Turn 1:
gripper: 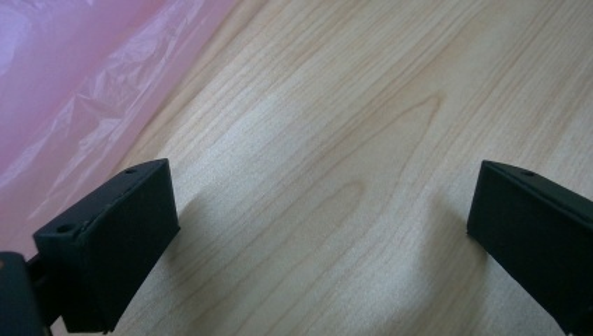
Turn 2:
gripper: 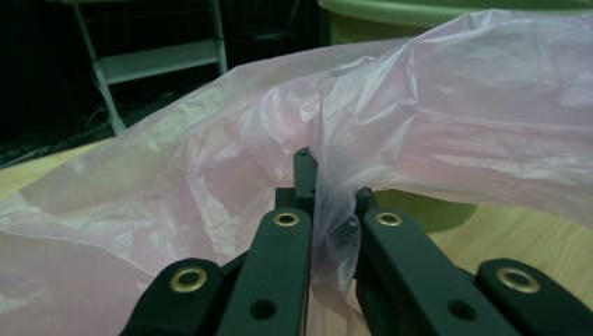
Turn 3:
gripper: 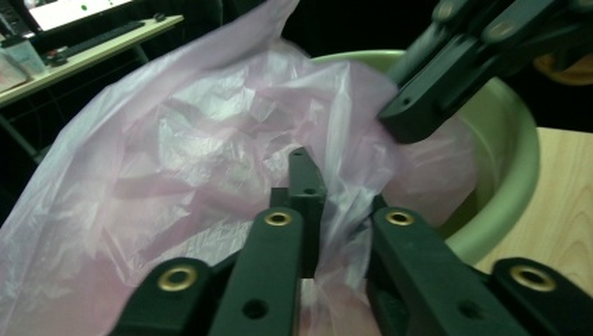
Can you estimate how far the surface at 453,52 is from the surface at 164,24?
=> Approximately 1.689 m.
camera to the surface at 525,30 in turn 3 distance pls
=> Approximately 0.102 m.
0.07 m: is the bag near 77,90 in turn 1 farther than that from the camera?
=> Yes.
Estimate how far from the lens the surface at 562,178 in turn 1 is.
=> Approximately 0.104 m.
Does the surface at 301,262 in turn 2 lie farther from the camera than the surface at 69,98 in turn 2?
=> No.
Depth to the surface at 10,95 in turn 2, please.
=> Approximately 1.400 m.
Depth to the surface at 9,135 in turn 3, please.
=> Approximately 1.406 m.
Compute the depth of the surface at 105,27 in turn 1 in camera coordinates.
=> Approximately 0.134 m.
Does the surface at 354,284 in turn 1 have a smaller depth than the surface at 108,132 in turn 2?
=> Yes.
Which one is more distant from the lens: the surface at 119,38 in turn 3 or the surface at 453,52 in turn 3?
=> The surface at 119,38 in turn 3.
